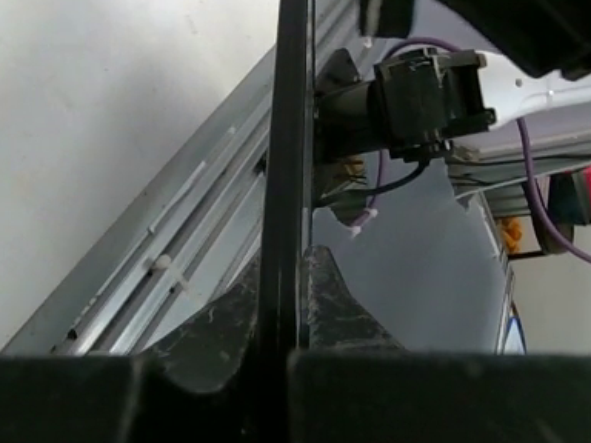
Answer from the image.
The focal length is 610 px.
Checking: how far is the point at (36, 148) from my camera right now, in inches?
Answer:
12.6 inches.
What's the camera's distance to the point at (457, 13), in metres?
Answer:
0.217 metres.
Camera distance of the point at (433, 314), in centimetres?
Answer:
73.7 centimetres.
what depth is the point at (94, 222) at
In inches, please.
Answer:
13.6 inches.
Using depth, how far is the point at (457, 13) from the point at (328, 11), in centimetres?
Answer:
41.5 centimetres.
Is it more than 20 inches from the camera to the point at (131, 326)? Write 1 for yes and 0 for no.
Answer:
0
